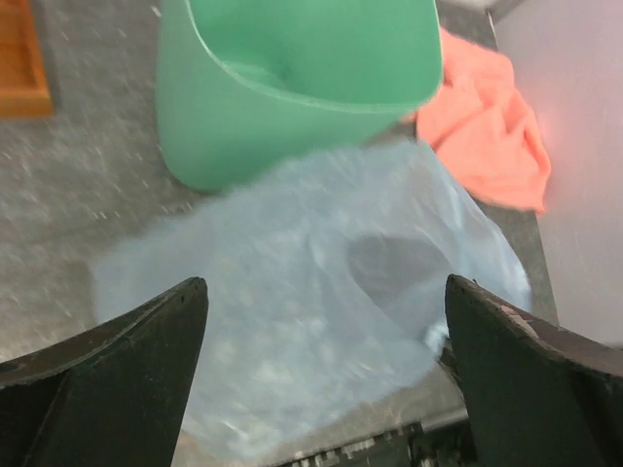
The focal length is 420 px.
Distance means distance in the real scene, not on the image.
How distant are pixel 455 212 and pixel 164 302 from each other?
20.4cm

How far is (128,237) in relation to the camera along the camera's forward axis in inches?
18.00

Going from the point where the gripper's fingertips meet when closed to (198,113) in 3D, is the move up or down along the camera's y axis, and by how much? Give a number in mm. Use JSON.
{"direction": "up", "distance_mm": 110}

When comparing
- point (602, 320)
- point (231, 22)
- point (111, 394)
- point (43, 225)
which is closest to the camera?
point (111, 394)

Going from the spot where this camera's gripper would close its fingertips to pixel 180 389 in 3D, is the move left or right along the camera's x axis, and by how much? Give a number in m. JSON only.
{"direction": "left", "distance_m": 0.043}

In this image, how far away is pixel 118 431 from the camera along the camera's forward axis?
8.9cm

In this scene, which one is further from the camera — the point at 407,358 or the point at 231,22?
the point at 231,22

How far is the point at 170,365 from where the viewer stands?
117 mm

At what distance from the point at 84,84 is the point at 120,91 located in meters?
0.04

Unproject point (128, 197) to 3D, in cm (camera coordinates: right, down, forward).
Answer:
(-20.0, -4.0, 46.6)

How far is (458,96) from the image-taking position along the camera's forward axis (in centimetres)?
66.6

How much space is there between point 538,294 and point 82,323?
69.2cm

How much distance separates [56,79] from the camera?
0.46 m

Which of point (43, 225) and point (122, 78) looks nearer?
point (43, 225)

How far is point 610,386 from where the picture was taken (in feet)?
0.20

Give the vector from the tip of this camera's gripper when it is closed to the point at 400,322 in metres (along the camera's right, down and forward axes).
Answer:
(0.051, 0.036, 0.110)

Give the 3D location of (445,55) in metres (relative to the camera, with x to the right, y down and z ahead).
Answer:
(0.226, -0.300, 0.699)

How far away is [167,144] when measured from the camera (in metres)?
0.43

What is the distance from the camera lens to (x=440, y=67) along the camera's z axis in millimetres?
338

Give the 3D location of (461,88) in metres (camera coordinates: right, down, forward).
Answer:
(0.245, -0.237, 0.674)

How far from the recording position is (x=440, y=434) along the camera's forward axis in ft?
1.83

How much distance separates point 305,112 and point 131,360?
229mm

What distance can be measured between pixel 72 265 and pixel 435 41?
1.321ft

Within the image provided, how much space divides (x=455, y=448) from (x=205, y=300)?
544mm

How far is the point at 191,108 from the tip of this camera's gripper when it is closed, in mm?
230

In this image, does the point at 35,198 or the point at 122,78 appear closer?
the point at 35,198

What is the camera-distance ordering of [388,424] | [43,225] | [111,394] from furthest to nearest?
[388,424] > [43,225] > [111,394]
